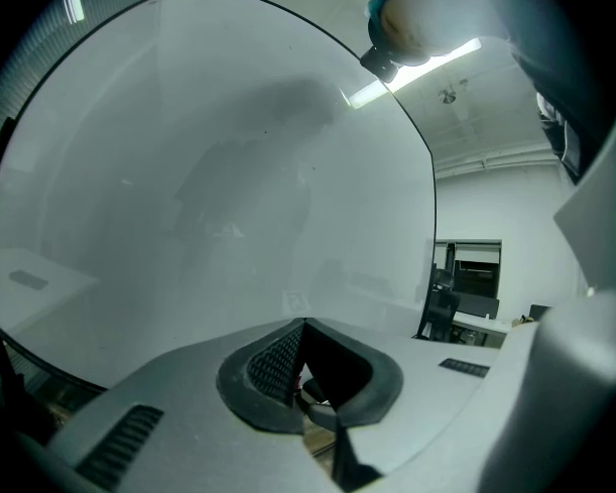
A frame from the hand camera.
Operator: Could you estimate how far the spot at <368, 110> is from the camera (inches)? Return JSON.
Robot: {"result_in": 10.6}
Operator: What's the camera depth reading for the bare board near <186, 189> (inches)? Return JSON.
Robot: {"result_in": 4.5}
